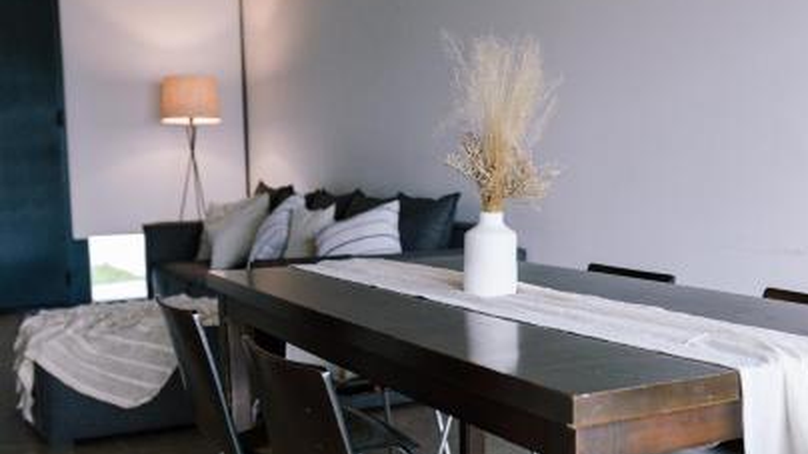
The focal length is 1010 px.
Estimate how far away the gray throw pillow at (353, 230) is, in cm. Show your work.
Edges: (315, 240), (400, 237)
True size ~ 39.7 cm
Size in pixels = sqrt((400 - 315)**2 + (240 - 237)**2) = 85 px
Depth = focal length * true size / size in pixels = 1010 * 39.7 / 85 = 471.7 cm
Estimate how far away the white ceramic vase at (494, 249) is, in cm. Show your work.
Edges: (492, 211), (491, 297)
True size ~ 20.6 cm
Size in pixels = sqrt((492 - 491)**2 + (297 - 211)**2) = 86 px
Depth = focal length * true size / size in pixels = 1010 * 20.6 / 86 = 241.9 cm
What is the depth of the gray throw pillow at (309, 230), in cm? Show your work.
Edges: (304, 207), (304, 258)
True size ~ 27.0 cm
Size in pixels = 258 - 207 = 51 px
Depth = focal length * true size / size in pixels = 1010 * 27.0 / 51 = 534.7 cm
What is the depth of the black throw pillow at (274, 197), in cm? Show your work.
Edges: (268, 208), (294, 188)
True size ~ 21.3 cm
Size in pixels = sqrt((294 - 268)**2 + (208 - 188)**2) = 33 px
Depth = focal length * true size / size in pixels = 1010 * 21.3 / 33 = 651.9 cm
